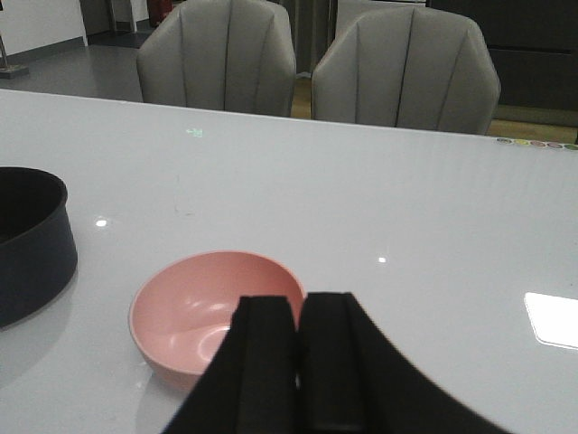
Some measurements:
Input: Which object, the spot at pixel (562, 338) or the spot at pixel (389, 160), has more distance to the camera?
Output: the spot at pixel (389, 160)
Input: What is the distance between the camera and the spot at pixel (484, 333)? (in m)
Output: The spot at pixel (484, 333) sits about 0.40 m away.
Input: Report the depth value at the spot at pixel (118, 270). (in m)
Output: Depth: 0.47 m.
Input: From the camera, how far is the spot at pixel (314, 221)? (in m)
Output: That's 0.56 m.
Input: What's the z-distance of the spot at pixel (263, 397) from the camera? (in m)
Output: That's 0.08 m.
